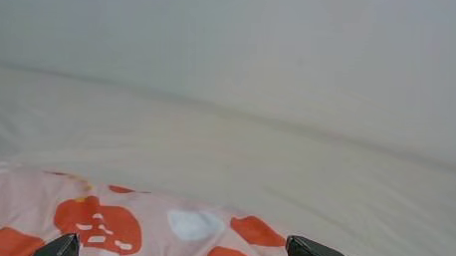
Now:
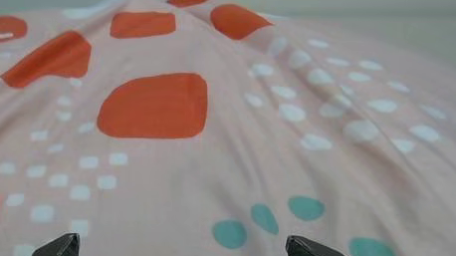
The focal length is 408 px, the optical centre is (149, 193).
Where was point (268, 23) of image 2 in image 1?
out of view
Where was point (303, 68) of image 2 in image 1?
out of view
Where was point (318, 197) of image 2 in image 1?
out of view
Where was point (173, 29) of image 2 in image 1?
out of view
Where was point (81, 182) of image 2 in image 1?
out of view
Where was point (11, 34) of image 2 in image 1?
[127, 245]
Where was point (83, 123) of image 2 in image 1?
out of view
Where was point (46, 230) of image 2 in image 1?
out of view
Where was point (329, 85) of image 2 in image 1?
out of view
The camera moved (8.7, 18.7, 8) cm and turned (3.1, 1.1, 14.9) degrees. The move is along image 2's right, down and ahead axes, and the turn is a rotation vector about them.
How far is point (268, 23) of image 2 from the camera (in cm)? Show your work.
Same point in image 1: out of view, so can't triangulate
Depth ≈ 27.7 cm
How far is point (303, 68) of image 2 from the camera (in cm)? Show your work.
Same point in image 1: out of view, so can't triangulate
Depth ≈ 23.6 cm
